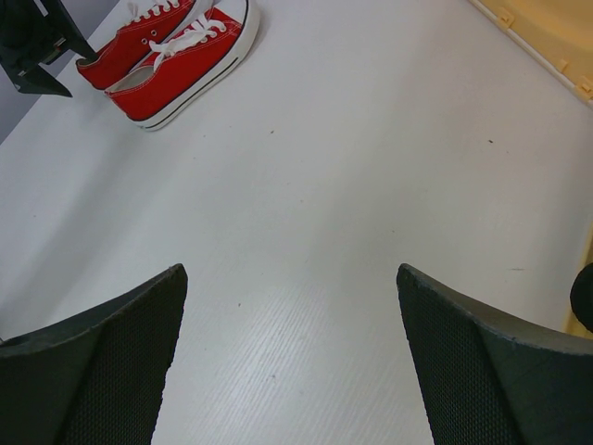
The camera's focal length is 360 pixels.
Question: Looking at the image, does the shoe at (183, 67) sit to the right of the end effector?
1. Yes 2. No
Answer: 2.

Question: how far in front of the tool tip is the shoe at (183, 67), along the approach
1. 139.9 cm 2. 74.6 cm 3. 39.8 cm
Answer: 3.

